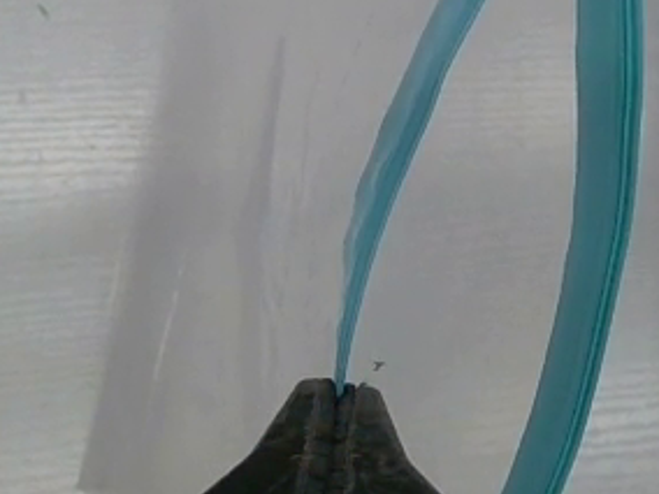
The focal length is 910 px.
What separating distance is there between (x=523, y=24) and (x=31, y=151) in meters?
0.17

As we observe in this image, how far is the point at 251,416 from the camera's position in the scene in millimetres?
310

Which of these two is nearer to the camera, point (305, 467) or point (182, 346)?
point (305, 467)

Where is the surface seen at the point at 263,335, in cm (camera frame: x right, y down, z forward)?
(-2.2, 3.0, 30.8)

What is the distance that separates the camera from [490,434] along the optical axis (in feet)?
1.03

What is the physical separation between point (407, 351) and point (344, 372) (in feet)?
0.08

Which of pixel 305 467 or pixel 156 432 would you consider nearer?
pixel 305 467

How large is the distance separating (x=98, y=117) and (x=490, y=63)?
13.0cm

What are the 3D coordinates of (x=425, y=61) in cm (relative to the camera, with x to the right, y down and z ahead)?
(3.2, -6.1, 30.4)

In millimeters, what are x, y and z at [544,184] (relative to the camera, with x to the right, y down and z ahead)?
(74, -21, 310)

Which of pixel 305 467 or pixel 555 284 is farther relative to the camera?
pixel 555 284

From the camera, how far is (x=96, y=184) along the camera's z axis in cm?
30.2

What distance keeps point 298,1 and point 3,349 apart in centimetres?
15.0

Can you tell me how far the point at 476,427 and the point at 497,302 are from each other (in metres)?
0.04

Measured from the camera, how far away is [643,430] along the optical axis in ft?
1.04

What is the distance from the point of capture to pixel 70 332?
0.30m

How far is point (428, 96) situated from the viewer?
30.5cm

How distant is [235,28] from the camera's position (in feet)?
0.99

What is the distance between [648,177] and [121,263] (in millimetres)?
182

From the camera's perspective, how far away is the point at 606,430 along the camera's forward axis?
0.32m

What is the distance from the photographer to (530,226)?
310 millimetres
